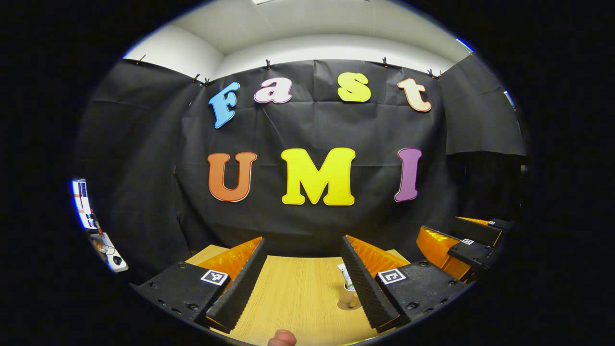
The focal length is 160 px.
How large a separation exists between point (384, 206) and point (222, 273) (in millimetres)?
760

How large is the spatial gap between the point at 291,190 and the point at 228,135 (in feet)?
1.627

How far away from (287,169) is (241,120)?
412mm

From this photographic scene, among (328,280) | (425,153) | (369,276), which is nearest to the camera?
(369,276)

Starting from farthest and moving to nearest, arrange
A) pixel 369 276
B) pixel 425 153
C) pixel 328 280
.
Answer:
pixel 425 153 → pixel 328 280 → pixel 369 276

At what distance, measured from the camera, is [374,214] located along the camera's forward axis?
0.678 metres

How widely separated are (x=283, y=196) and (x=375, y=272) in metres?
0.658

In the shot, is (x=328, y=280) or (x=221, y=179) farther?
(x=221, y=179)

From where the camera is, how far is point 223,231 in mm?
719

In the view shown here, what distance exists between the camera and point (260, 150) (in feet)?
2.419

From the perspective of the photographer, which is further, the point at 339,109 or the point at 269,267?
the point at 339,109

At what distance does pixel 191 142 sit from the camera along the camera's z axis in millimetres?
756

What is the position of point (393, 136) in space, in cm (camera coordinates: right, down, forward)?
(44.5, -22.7, 67.2)

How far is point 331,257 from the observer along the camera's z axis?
683 millimetres

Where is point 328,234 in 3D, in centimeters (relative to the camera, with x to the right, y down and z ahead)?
(11.0, 32.1, 69.1)

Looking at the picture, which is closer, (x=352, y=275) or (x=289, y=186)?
(x=352, y=275)

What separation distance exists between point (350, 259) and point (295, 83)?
0.927 metres

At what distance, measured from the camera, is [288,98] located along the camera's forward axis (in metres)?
0.719

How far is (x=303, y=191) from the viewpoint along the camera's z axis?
70.5cm

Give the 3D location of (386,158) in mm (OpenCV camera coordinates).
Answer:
(391, -95, 677)

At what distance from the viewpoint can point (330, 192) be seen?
2.266ft

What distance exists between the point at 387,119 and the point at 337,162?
38.6 cm

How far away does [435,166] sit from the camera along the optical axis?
0.593 m
